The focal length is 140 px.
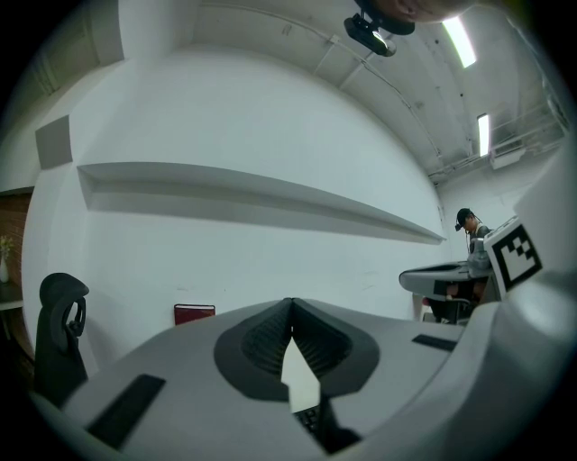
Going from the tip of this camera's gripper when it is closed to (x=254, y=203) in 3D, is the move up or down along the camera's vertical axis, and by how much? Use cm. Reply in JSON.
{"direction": "up", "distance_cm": 17.9}

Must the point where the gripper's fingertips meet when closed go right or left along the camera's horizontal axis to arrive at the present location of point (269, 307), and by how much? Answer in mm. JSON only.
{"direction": "left", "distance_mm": 23}

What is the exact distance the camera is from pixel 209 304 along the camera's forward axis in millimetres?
452

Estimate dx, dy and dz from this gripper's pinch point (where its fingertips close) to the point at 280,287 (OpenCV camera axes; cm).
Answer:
(-4.4, 20.1, 47.3)

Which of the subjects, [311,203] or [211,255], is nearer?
[211,255]

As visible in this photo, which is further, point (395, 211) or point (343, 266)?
point (395, 211)

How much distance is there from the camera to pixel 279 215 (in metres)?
0.644

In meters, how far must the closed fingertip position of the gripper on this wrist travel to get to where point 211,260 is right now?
0.498

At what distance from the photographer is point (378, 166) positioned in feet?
2.945

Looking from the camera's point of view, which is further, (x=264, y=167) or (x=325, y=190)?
(x=325, y=190)

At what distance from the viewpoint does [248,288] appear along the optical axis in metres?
0.528

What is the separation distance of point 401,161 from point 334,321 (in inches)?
80.67

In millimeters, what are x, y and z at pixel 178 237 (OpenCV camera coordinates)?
(-439, 24, 450)

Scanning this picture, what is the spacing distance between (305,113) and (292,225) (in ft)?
2.248

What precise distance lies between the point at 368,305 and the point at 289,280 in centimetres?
63.9

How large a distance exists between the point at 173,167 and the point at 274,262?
54.9 centimetres

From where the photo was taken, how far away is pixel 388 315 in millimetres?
878

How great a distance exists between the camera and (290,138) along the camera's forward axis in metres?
0.565

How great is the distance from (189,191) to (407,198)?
1.683m

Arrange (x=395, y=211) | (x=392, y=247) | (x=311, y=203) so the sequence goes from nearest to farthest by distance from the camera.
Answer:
1. (x=311, y=203)
2. (x=395, y=211)
3. (x=392, y=247)

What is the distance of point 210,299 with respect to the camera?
1.505 ft

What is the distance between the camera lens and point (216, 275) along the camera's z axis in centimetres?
48.8

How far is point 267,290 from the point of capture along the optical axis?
1.826 ft

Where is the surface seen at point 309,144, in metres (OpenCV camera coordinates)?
(0.104, -0.436, 0.608)

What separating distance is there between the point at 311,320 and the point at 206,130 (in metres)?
0.652

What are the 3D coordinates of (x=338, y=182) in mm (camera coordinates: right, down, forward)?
(247, -244, 631)

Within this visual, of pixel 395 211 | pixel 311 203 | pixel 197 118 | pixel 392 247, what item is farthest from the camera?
pixel 392 247
